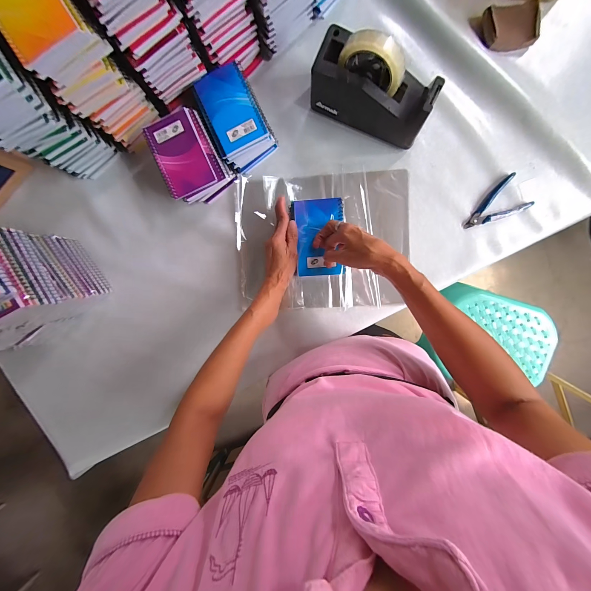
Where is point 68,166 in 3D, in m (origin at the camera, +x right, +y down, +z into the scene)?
(-0.427, -0.243, 0.471)

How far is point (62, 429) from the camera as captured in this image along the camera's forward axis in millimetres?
559

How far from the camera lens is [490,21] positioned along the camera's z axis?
1.434 feet

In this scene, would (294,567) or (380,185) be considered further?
(380,185)

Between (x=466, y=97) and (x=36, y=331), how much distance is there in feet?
3.007

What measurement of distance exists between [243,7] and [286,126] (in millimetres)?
166

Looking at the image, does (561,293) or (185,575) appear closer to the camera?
(185,575)

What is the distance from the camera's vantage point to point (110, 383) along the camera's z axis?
576mm

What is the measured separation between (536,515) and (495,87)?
0.626 metres

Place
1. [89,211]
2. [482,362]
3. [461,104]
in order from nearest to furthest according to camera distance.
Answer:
[482,362] < [461,104] < [89,211]

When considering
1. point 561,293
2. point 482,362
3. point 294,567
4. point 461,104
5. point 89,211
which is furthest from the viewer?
point 561,293

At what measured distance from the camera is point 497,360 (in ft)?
0.944

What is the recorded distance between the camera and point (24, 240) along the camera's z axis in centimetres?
40.6

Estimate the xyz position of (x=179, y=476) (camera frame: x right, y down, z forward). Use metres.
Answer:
(-0.108, 0.168, 0.234)

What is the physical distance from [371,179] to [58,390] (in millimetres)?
788

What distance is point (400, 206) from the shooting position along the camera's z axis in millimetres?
478

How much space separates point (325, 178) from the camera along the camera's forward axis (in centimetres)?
48.4

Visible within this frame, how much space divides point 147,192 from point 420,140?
0.542 metres

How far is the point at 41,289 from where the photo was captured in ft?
1.267

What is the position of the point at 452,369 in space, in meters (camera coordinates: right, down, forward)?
(0.201, 0.095, 0.320)

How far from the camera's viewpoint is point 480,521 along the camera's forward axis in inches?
5.41

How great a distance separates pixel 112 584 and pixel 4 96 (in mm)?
532

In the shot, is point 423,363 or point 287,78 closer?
point 423,363
